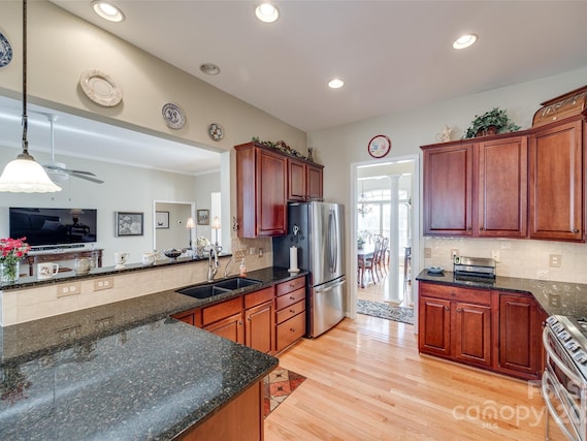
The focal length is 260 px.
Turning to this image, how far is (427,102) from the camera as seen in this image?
3.18m

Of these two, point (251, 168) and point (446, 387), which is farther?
point (251, 168)

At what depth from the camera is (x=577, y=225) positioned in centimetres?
207

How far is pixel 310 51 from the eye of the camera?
2.25 metres

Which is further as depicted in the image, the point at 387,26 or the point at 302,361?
the point at 302,361

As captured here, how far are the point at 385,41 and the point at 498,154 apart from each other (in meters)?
1.64

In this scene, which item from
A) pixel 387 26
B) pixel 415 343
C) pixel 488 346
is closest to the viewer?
pixel 387 26

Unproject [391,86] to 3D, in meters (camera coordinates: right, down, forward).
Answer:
(1.09, -1.49, 2.81)

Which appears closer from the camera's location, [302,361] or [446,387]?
[446,387]

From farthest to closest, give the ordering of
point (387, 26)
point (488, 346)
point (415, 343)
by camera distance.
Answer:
point (415, 343) > point (488, 346) > point (387, 26)

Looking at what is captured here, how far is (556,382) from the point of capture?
150 cm

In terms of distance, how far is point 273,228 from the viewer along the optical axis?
321cm

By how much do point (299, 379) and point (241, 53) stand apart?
3063 mm

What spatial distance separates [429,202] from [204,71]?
2814 mm

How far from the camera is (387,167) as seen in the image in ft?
17.9

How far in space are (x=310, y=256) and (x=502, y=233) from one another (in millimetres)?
2108

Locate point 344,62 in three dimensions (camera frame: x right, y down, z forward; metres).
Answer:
(0.48, -1.48, 2.40)

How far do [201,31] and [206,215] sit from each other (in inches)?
239

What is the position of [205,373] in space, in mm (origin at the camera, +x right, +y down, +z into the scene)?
(-361, 635, 1087)

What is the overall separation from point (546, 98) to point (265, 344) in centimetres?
392

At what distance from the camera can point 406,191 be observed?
8186mm

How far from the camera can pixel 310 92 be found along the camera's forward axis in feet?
9.76

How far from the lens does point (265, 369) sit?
1126 mm
